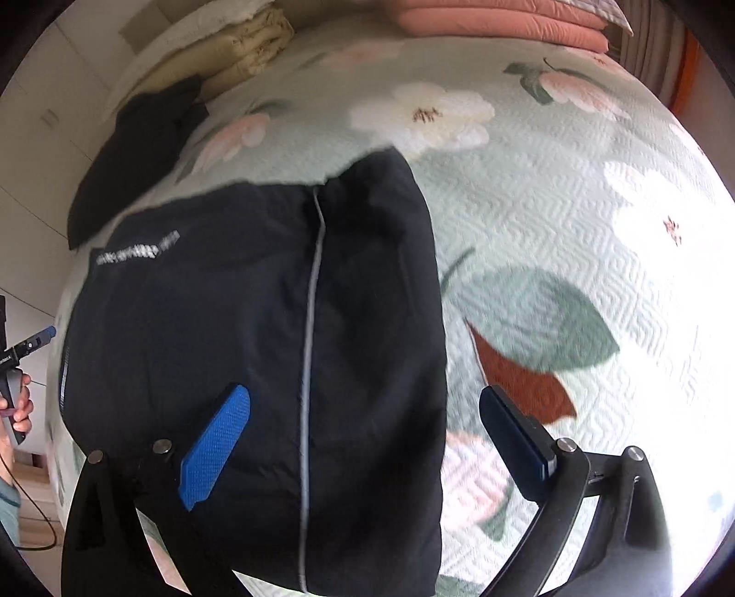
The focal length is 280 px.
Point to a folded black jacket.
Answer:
[275, 345]

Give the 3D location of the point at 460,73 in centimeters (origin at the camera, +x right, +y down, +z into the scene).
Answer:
(16.1, -39.5, 33.8)

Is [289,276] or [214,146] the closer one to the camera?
[289,276]

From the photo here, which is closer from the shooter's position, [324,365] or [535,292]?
[324,365]

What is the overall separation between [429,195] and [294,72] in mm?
532

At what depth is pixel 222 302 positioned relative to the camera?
0.550 ft

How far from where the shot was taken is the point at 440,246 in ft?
0.79

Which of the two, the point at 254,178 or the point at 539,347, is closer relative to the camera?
the point at 539,347

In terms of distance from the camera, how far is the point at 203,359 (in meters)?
0.15

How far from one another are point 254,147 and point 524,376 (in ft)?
1.52

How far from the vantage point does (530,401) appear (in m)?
0.18

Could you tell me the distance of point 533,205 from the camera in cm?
23.1

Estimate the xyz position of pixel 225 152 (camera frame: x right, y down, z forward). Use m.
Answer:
(-0.243, -0.265, 0.393)

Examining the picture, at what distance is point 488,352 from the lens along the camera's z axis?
199mm

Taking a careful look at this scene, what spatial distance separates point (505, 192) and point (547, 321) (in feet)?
0.45

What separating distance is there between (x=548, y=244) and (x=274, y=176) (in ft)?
1.07

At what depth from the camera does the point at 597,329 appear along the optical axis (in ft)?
0.59

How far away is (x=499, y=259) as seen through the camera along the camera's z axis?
0.22m
